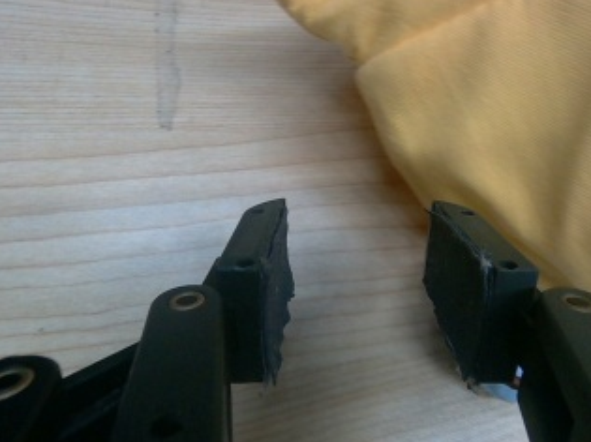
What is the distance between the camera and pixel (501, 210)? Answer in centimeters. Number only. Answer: 9.9
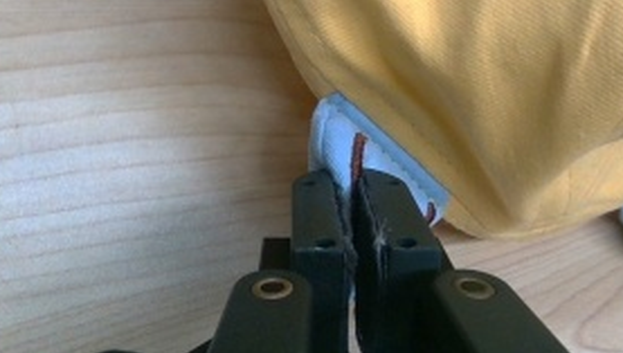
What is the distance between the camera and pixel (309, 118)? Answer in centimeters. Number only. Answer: 15.9
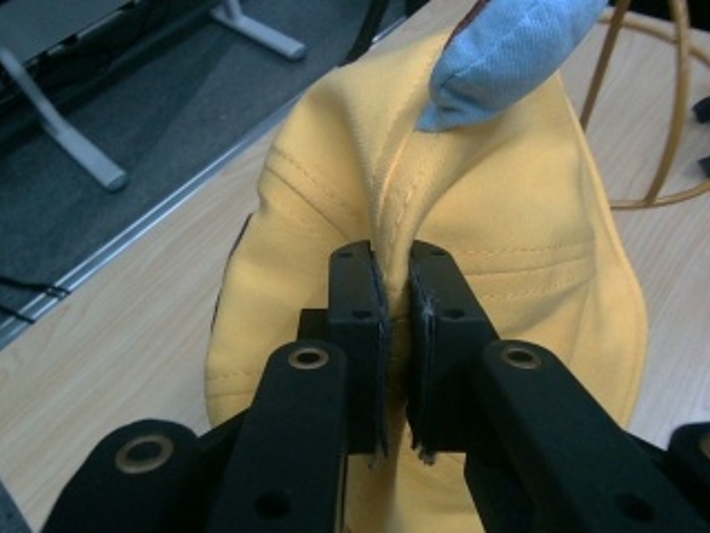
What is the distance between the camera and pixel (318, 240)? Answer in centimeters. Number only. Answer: 14.3
